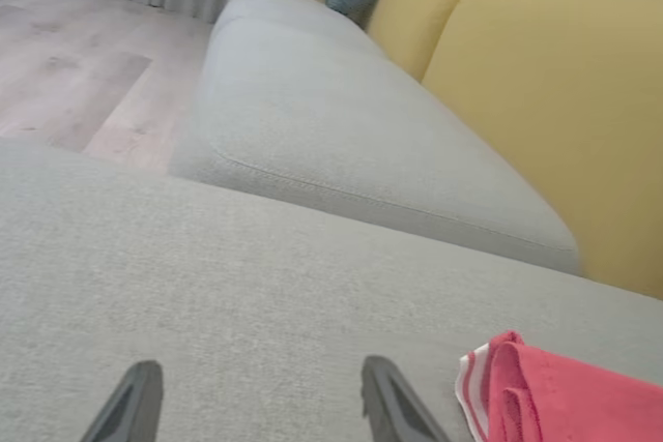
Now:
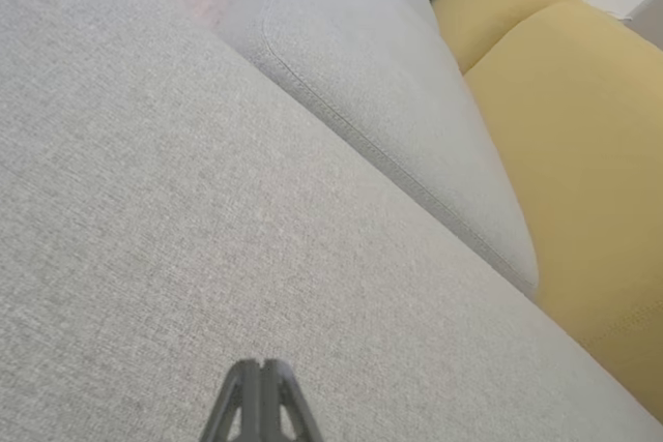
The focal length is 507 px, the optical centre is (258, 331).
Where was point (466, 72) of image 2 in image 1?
[422, 79]
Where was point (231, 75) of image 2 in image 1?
[174, 208]
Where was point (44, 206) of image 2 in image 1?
[10, 429]
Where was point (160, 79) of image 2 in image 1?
[102, 249]
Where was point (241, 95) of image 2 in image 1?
[187, 223]
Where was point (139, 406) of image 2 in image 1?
out of view
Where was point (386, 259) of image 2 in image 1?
[378, 316]
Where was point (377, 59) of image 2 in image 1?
[322, 115]
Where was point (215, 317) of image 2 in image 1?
out of view
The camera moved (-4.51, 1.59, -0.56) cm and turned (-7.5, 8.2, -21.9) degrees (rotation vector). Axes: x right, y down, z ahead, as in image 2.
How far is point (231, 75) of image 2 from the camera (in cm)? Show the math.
Same point in image 1: (174, 208)
Lens distortion: small
Without the rotation = (174, 208) rotated by (7.5, -8.2, 21.9) degrees = (163, 93)
Disparity in x = 163 − 231 = -68 px
Pixels from centre = 163 − 258 = -95 px
Depth = (focal length × move right − pixels from centre × move ahead) / disparity = (507 × (-4.51) − (-95) × (-0.56)) / (-68) = (-2286.57 − 53.2) / (-68) = -2339.77 / (-68) = 34.4 cm
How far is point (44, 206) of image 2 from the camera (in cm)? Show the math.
Same point in image 1: (10, 429)
Lens distortion: small
Without the rotation = (10, 429) rotated by (7.5, -8.2, 21.9) degrees = (-92, 247)
Disparity in x = -92 − 44 = -136 px
Pixels from centre = -92 − 258 = -350 px
Depth = (focal length × move right − pixels from centre × move ahead) / disparity = (507 × (-4.51) − (-350) × (-0.56)) / (-136) = (-2286.57 − 196) / (-136) = -2482.57 / (-136) = 18.3 cm
